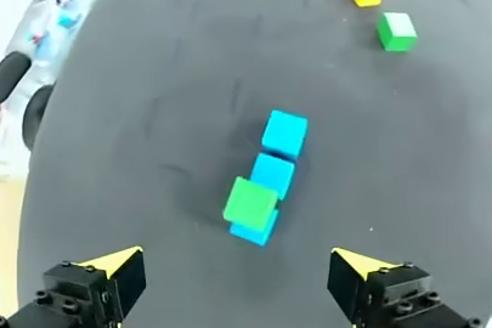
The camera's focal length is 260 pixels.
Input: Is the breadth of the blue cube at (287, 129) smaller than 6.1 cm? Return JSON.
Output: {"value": true}
